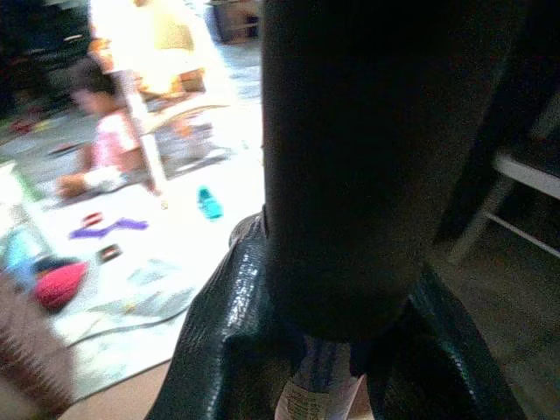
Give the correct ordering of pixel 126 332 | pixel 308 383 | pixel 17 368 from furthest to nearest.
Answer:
pixel 126 332
pixel 17 368
pixel 308 383

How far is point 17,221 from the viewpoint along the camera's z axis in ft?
3.544

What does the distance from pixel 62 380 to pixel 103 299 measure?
0.967 ft

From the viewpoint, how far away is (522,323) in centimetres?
93.1

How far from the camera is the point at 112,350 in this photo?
1.000 m

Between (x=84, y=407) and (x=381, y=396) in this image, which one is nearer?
(x=381, y=396)

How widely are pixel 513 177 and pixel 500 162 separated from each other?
5.0 centimetres

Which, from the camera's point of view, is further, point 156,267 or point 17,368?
point 156,267

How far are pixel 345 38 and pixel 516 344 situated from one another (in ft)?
3.588

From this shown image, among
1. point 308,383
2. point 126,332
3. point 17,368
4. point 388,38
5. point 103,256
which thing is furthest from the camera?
point 103,256

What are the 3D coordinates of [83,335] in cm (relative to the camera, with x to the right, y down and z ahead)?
(-58.6, 39.6, 104.9)

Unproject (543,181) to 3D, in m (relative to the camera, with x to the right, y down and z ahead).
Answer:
(0.602, -0.047, 0.811)

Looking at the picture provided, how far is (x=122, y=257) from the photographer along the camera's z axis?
1296 millimetres

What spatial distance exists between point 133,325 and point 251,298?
114.4 cm

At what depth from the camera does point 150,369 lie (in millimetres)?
947

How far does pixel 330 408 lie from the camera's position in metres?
0.084

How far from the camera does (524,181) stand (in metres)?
0.839

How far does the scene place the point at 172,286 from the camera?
1.164 metres

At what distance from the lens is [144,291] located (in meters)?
1.157

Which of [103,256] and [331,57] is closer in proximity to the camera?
[331,57]

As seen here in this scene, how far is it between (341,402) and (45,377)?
1008 millimetres

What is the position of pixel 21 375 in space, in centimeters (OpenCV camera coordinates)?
(-58.1, 39.0, 79.5)

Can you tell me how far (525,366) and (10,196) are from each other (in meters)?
1.479
